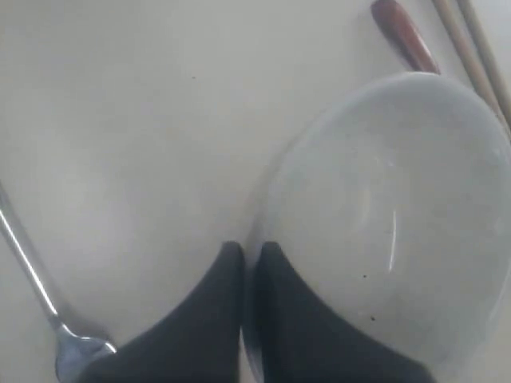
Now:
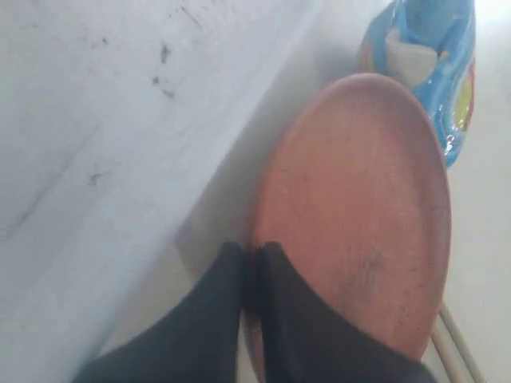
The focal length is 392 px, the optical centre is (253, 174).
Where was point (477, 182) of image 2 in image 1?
out of view
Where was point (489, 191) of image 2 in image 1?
out of view
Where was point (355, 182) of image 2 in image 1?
out of view
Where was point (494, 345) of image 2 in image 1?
out of view
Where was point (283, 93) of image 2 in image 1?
out of view
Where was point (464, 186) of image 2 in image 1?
out of view
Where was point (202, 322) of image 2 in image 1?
on the gripper
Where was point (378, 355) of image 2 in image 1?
on the gripper
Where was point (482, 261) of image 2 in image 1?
out of view
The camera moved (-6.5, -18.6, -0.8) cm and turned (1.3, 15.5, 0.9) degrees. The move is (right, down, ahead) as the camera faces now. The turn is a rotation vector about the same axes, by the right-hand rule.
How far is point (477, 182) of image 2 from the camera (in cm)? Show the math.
Match in image 1: out of view, so can't triangulate
Depth ~ 32.9 cm
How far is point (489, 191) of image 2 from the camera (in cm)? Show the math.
Match in image 1: out of view, so can't triangulate
Depth ~ 33.7 cm
